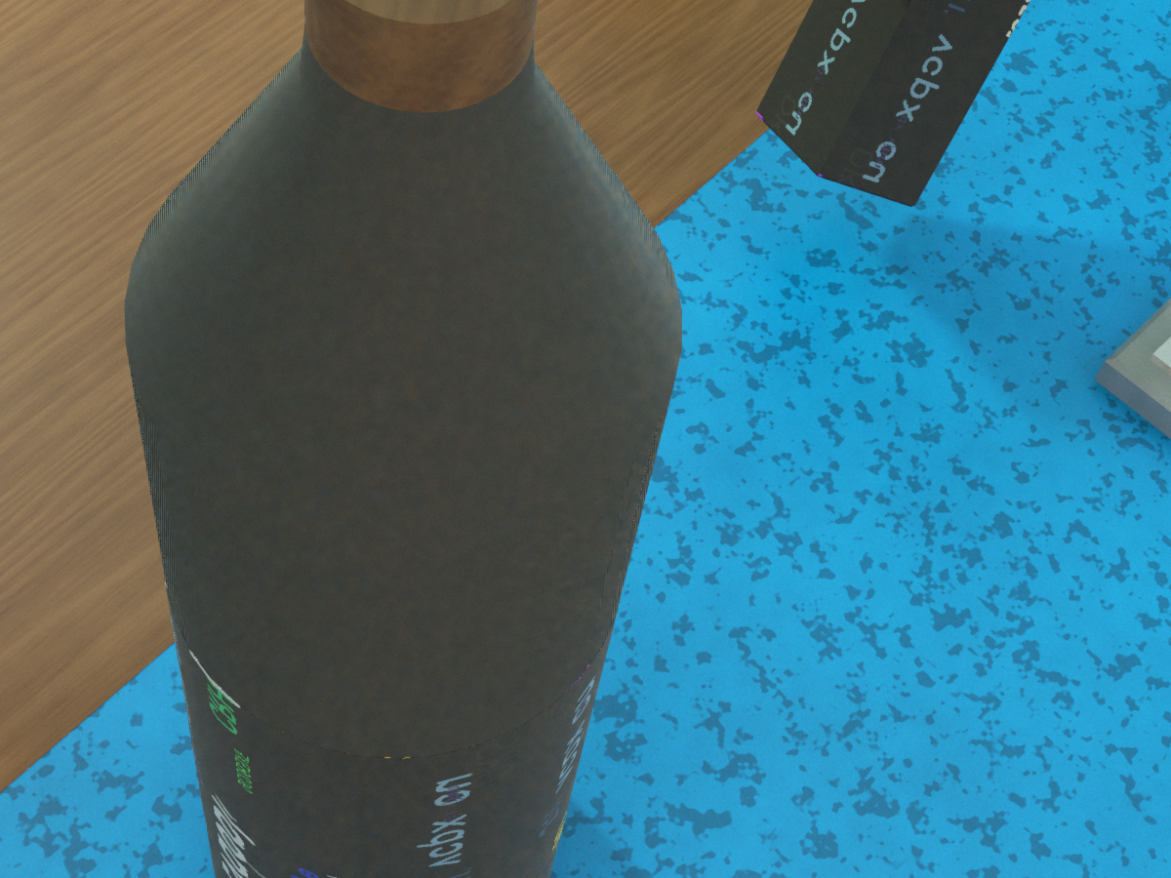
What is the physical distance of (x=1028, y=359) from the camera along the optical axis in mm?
609

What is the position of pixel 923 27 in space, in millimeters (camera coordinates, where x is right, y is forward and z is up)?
(96, 558, 117)

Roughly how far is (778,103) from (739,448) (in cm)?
10.7

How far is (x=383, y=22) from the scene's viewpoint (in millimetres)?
237

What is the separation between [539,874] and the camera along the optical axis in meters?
0.461

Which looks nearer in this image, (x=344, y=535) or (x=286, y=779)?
(x=344, y=535)

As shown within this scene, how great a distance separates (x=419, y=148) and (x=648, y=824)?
0.298 metres

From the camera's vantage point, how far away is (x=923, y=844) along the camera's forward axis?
51.9 centimetres

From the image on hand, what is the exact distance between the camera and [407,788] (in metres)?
0.364

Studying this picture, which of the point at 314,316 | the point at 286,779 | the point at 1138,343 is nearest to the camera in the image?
the point at 314,316

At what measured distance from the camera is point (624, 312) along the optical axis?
0.291m

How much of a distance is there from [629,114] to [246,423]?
0.384 m

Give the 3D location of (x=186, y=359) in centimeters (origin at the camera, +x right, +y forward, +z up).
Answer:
(-5.8, 28.6, 1.2)

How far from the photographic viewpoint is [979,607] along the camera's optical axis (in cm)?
56.0

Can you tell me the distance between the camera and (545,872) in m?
0.470

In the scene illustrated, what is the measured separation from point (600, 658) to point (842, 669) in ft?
0.605

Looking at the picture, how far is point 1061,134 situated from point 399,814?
15.32 inches

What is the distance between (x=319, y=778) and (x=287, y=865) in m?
0.056

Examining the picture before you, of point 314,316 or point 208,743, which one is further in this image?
point 208,743

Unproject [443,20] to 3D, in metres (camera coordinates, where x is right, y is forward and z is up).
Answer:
(-0.017, 0.237, 0.051)

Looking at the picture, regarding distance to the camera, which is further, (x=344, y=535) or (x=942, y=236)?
(x=942, y=236)

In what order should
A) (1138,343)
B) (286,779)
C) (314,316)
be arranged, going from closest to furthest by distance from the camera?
(314,316) → (286,779) → (1138,343)

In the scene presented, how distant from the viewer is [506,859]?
1.383 feet
